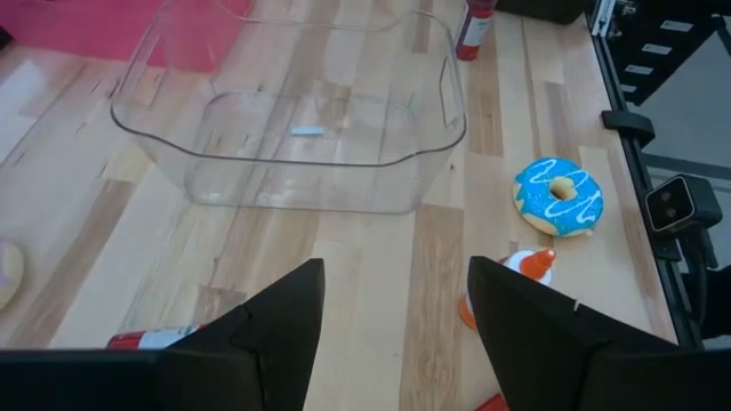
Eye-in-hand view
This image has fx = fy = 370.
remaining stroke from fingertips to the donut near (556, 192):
25.0 cm
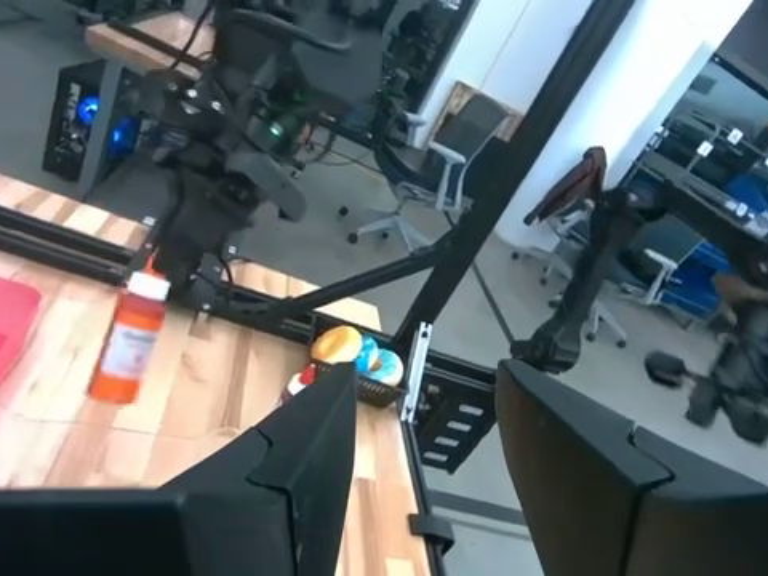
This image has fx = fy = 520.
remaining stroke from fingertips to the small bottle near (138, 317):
24.7 cm
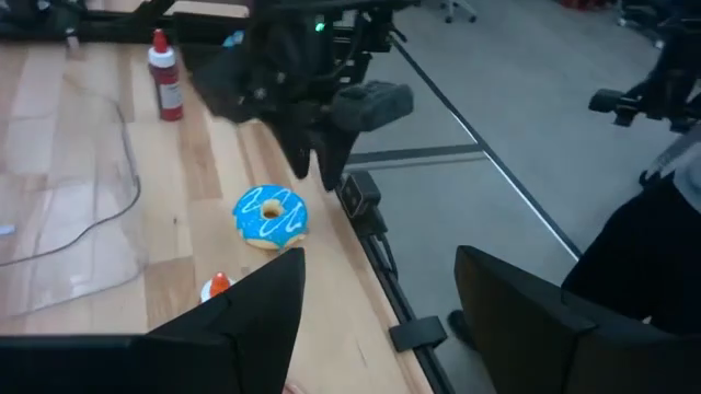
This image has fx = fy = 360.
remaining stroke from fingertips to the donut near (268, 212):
28.5 cm
